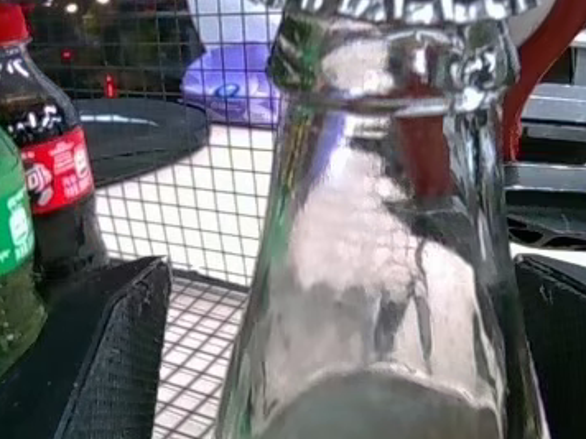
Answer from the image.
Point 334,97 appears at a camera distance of 78 mm.
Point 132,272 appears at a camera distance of 91 mm.
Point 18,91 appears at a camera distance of 293 mm.
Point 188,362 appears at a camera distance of 310 mm.
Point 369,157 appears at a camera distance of 79 mm.
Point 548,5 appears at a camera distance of 103 mm.
